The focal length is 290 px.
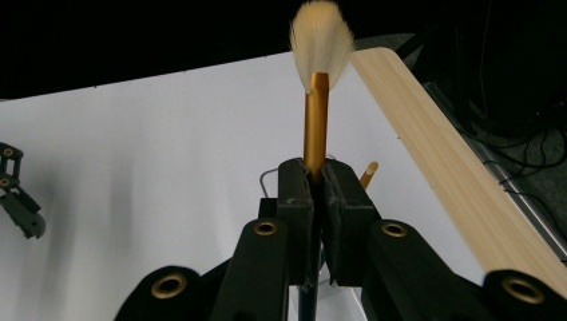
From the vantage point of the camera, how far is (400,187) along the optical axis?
334mm

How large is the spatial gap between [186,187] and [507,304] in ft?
1.033

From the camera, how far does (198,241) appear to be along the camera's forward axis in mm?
294

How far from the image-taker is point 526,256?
0.321 metres

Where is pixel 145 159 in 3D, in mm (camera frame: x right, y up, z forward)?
(-165, 1, 347)

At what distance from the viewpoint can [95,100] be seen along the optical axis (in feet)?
1.286

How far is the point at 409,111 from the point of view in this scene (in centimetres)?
43.1

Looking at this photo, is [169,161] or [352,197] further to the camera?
[169,161]

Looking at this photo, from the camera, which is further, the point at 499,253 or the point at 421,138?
the point at 421,138

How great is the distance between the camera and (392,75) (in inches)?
18.50

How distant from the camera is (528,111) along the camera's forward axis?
1.218 m

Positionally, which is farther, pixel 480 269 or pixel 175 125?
pixel 175 125

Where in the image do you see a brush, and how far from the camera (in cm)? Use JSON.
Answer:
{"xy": [317, 121], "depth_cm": 9.5}

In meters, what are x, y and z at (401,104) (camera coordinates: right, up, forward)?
(0.178, 0.083, 0.436)

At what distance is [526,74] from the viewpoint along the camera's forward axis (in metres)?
1.168

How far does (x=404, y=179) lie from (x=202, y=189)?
23.3cm

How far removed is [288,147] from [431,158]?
0.637ft

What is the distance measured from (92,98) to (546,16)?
1.446 m
